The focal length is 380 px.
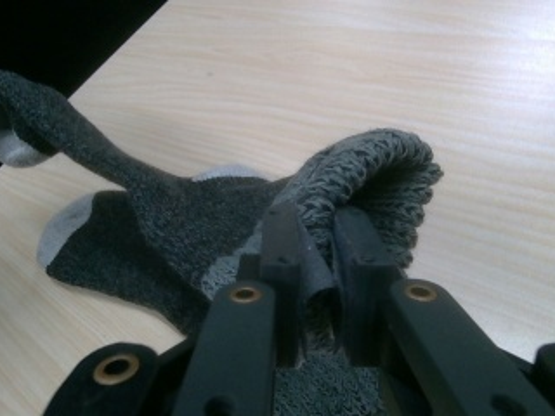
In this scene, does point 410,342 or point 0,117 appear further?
point 0,117

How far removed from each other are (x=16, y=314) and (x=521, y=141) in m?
0.390

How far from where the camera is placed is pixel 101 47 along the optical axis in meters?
0.568

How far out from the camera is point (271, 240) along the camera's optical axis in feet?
0.285

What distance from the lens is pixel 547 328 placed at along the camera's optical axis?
0.184 m

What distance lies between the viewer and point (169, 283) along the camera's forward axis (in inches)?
10.14

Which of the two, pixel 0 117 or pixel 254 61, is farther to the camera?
pixel 254 61

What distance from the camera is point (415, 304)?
0.220ft

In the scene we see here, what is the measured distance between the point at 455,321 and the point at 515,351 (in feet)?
0.517

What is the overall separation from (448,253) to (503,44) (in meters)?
0.178

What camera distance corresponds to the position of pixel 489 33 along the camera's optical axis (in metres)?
0.291

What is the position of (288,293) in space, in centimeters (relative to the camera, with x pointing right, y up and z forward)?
(0.2, -1.7, 7.7)

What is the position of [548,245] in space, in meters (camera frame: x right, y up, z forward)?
(0.147, -0.020, 0.204)

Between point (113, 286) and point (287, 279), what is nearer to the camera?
point (287, 279)

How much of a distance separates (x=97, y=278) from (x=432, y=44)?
0.320m

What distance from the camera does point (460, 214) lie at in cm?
22.9

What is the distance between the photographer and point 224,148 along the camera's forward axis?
0.324m
